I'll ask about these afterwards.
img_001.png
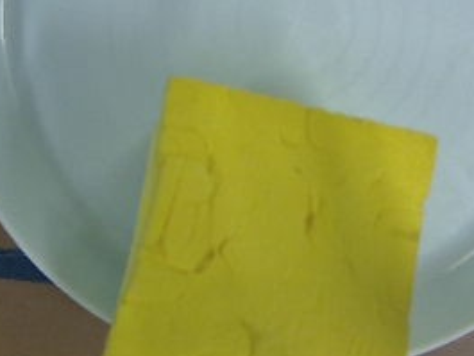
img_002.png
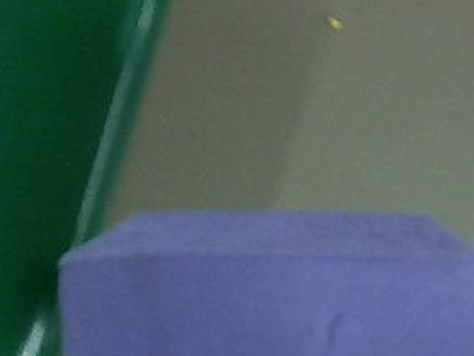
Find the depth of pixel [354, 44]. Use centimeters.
26.4 centimeters
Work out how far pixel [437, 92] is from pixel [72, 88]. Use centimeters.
12.6 centimeters
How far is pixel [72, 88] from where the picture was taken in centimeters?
19.7 centimeters
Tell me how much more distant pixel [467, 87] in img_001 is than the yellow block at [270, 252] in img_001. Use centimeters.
5.9 centimeters
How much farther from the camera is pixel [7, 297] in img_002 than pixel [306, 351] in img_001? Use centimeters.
3.2 centimeters
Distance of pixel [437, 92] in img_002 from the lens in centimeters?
26.7 centimeters
